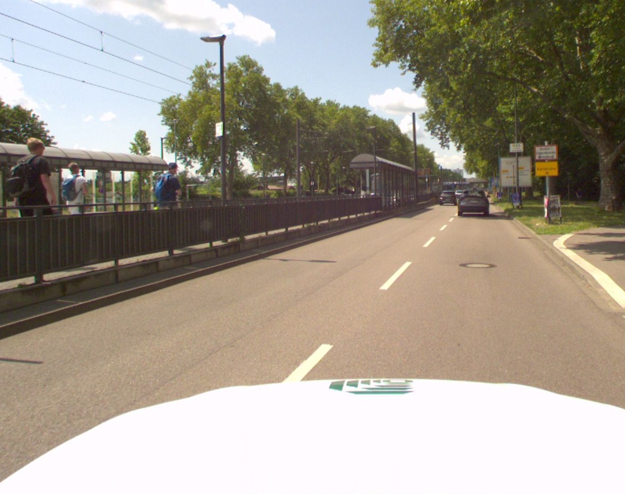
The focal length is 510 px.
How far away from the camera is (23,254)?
667 centimetres

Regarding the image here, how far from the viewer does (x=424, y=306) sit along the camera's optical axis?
6.92 metres

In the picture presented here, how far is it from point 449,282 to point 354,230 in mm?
11358

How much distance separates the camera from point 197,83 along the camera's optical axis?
61114mm

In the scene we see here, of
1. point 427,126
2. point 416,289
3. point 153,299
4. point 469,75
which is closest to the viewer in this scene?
point 153,299

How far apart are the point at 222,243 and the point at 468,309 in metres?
6.57

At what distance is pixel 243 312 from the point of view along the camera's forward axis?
6.86 m

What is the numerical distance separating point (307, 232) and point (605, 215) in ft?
55.3

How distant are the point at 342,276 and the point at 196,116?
53.4 metres

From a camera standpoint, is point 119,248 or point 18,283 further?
point 119,248

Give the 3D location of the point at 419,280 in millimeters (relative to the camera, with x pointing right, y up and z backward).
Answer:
(1893, -555, -8890)

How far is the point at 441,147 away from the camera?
62.7 metres

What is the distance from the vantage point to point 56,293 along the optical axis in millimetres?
7029

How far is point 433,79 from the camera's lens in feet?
105

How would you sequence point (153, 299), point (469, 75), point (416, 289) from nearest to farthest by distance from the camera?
1. point (153, 299)
2. point (416, 289)
3. point (469, 75)

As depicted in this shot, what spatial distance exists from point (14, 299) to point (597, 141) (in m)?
28.5

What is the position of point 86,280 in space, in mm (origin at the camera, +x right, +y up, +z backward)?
(-3016, -405, -7456)

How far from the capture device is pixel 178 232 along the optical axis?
9934 mm

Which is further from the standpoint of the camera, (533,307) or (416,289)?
(416,289)

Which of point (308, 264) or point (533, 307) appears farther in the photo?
point (308, 264)

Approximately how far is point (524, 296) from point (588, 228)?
13.4 meters

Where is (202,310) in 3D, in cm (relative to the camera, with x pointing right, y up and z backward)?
(-137, -77, -691)

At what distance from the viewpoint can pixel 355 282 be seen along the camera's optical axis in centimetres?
878
